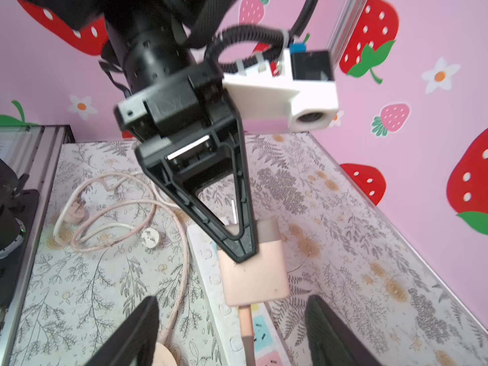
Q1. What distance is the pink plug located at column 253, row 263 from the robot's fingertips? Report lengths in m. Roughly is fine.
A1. 0.05 m.

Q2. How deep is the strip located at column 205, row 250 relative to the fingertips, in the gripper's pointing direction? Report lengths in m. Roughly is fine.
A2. 0.23 m.

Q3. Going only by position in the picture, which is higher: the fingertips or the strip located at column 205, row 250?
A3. The strip located at column 205, row 250.

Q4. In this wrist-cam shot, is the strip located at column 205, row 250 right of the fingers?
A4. No.

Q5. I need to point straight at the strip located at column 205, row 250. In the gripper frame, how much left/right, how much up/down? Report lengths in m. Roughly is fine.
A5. Left: 0.04 m / down: 0.18 m.

